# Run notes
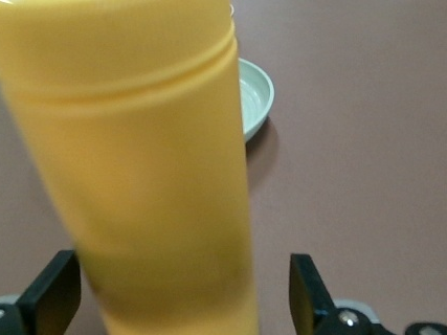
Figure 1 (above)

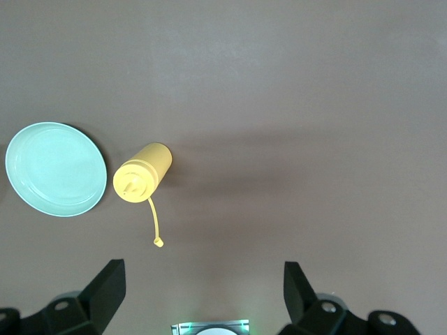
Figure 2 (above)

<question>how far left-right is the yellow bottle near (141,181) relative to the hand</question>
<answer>10.9 centimetres to the left.</answer>
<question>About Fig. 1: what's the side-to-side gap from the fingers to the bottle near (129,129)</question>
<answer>0.9 centimetres to the left.</answer>
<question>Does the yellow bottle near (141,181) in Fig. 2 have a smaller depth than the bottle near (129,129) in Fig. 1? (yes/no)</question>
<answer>No.</answer>
